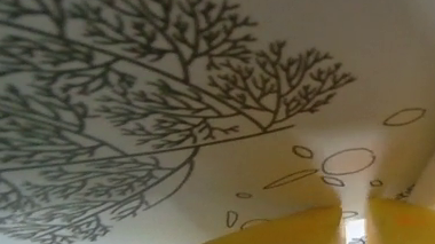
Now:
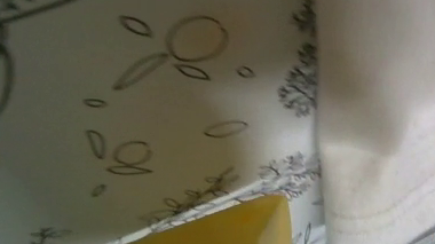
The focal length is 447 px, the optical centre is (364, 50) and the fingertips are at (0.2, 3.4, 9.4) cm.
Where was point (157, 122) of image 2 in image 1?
[286, 208]
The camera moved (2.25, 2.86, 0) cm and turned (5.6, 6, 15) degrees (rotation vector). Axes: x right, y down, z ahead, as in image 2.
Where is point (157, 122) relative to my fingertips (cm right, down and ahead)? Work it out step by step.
In image 1: (286, 208)
Lens distortion: small
Without the rotation = (286, 208) rotated by (-5.6, -6, -15) degrees = (286, 285)
Disparity in y = 285 - 122 = 163 px
Pixels from centre = 285 - 50 = 235 px
Depth = (focal length * move down - pixels from centre * move ahead) / disparity = (447 * 2.86 - 235 * 0) / 163 = (1278.42 - 0) / 163 = 1278.42 / 163 = 7.8 cm
Right of the camera = (x - centre x) * depth / focal length = (157 - 364) * 7.8 / 447 = -3.6 cm
Down from the camera = (y - centre y) * depth / focal length = (122 - 50) * 7.8 / 447 = 1.3 cm
Offset = (right, down, depth) - fingertips = (-3.6, 1.3, 7.8) - (0.2, 3.4, 9.4) = (-3.8, -2.1, -1.6) cm
Between the fingers? no
